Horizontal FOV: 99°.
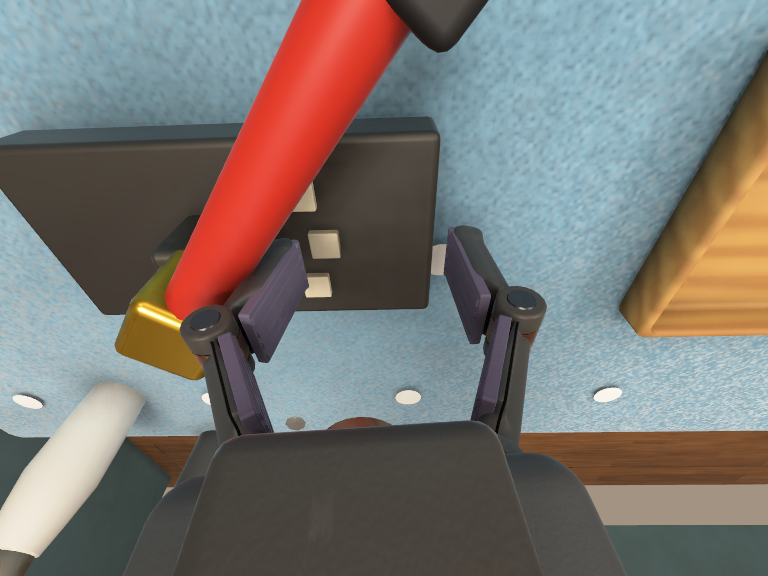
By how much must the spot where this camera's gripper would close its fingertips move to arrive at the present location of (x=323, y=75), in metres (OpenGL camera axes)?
(-0.007, 0.037, 0.066)

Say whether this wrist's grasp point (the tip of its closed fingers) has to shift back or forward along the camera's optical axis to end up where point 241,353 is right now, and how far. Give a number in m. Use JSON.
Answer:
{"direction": "back", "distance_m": 0.043}

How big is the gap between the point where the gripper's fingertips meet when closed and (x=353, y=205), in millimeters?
47

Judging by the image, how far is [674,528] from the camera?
3.06m

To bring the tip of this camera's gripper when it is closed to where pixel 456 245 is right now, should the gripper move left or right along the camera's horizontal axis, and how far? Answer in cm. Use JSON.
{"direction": "right", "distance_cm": 3.4}

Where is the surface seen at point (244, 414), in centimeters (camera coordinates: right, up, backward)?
(-3.2, -2.9, -7.5)

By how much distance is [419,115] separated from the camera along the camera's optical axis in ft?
0.56

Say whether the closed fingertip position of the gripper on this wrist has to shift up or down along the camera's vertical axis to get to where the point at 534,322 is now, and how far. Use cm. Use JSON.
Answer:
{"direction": "down", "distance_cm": 1.8}

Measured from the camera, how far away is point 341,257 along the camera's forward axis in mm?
188

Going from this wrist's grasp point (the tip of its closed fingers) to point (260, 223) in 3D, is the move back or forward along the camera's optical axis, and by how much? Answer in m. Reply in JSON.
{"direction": "back", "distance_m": 0.042}

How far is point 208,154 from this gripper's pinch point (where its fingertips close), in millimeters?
93

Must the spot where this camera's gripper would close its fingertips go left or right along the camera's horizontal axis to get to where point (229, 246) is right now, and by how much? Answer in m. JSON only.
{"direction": "left", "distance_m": 0.040}

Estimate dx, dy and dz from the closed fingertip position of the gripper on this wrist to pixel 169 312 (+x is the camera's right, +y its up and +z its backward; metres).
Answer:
(-0.070, -0.017, 0.020)

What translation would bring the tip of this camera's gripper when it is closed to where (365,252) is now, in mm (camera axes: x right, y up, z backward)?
(-4, 12, -49)

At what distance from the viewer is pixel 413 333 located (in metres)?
0.28

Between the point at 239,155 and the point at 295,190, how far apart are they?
16 mm

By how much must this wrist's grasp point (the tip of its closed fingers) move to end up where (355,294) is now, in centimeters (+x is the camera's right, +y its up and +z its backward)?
(-1.2, -1.2, -7.0)

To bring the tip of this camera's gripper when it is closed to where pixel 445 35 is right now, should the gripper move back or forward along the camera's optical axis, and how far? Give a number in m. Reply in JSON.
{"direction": "back", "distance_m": 0.072}

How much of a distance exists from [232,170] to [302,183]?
18 millimetres

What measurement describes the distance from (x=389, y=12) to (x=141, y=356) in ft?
0.46
